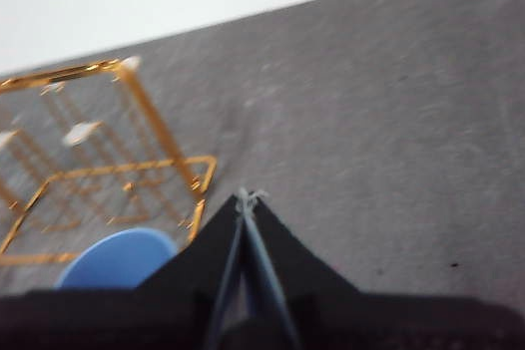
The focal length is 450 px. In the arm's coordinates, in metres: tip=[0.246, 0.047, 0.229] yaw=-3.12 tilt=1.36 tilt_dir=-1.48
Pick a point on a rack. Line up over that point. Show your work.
Rack: at (162, 131)
Spot straight below the gripper: below the image
Offset right in the image ≈ -0.112 m
Offset up in the image ≈ 0.230 m
Image right, in the arm's axes = (cos(yaw), sin(yaw)) = (cos(-3.12), sin(-3.12)) = (-1.000, -0.022)
Image up, in the arm's axes = (-sin(yaw), cos(yaw)) = (0.022, -1.000)
Move = offset right × image right + offset up × image up = -0.112 × (-1.000, -0.022) + 0.230 × (0.022, -1.000) = (0.117, -0.228) m
Target = tip + move = (0.246, 0.047) + (0.117, -0.228) = (0.363, -0.181) m
Length of the move = √(0.117² + (-0.228)²) = 0.256 m
Lined up before the move (within 0.02 m)? 0.256 ≥ 0.02, so no
